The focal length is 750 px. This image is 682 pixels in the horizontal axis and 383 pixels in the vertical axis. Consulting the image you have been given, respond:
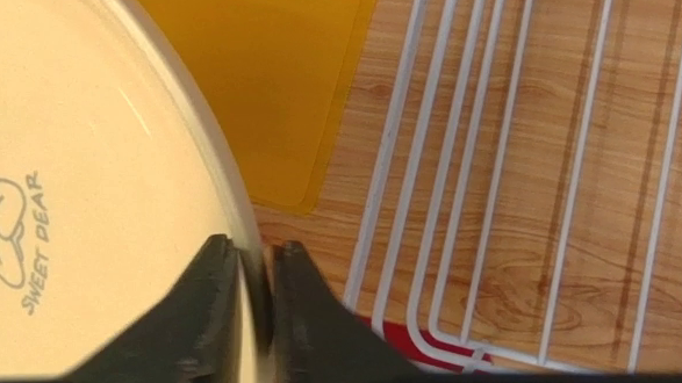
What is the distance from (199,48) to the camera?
364 millimetres

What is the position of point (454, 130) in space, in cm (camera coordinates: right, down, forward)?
(4.8, -2.7, 33.3)

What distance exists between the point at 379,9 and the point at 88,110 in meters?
0.213

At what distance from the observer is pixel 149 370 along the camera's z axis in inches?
3.22

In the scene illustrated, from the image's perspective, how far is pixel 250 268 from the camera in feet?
0.440

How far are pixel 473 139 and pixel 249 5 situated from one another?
12.6cm

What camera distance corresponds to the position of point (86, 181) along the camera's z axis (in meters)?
0.169

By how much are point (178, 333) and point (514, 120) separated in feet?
0.846

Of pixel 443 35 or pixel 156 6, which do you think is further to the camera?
pixel 156 6

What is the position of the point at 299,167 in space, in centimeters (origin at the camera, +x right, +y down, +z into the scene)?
(-2.0, -1.1, 34.6)

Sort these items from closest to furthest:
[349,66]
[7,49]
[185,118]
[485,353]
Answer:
[185,118] < [7,49] < [485,353] < [349,66]

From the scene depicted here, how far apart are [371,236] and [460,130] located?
0.060 metres

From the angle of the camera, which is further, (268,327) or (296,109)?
(296,109)

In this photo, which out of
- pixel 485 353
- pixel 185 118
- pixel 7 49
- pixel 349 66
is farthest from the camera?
pixel 349 66

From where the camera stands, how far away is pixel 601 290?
31.2cm

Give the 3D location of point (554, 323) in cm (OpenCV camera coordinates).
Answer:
(8.5, 5.3, 31.4)

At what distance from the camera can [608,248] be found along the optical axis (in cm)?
31.3

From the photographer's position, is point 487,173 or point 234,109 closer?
point 487,173

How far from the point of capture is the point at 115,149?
162 millimetres

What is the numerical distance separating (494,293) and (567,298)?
0.093 feet

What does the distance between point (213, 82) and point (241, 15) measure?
3.6cm

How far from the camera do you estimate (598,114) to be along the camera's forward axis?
1.054ft

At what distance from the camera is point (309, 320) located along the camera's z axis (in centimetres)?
10.0
